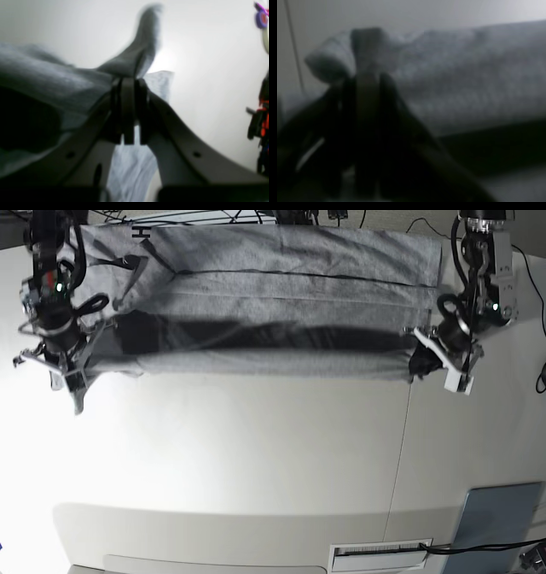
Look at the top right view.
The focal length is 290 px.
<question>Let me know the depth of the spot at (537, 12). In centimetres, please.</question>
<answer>21.6 centimetres.</answer>
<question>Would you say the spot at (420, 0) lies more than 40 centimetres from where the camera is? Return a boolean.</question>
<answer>False</answer>
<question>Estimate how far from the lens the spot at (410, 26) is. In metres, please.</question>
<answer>0.180 metres.</answer>
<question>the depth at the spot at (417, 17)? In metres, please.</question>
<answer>0.183 metres.</answer>
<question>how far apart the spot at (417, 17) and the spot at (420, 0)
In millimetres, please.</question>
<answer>11 millimetres.</answer>
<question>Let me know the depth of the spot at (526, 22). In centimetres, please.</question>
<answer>20.9 centimetres.</answer>
